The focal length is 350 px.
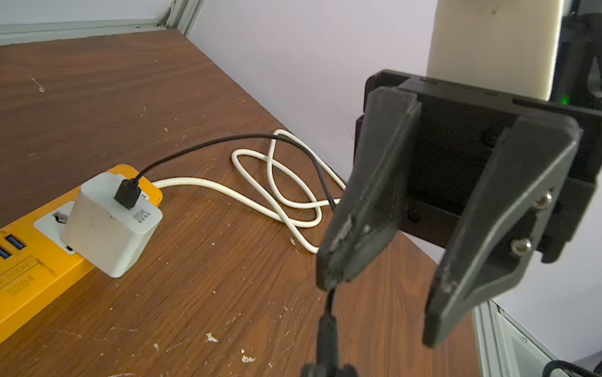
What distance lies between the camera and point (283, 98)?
2.089 ft

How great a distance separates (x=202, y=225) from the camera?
15.14 inches

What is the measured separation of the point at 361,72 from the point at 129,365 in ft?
1.585

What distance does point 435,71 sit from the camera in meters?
0.147

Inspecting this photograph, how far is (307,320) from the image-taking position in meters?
0.386

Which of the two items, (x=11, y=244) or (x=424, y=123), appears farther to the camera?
(x=11, y=244)

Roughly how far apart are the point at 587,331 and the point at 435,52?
740 millimetres

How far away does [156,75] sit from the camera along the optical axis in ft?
1.672

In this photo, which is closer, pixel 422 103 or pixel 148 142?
pixel 422 103

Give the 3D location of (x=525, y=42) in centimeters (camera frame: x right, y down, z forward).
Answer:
(8.2, -5.0, 12.0)

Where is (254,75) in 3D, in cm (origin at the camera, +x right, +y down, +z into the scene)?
(-8.2, -19.1, 63.7)

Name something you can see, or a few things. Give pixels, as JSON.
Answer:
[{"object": "black cable plug", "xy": [326, 334]}]

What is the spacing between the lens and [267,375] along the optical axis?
322mm

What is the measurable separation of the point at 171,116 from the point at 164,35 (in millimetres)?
207

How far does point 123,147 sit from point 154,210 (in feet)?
0.541

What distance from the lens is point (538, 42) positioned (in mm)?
118

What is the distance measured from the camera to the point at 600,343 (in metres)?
0.627
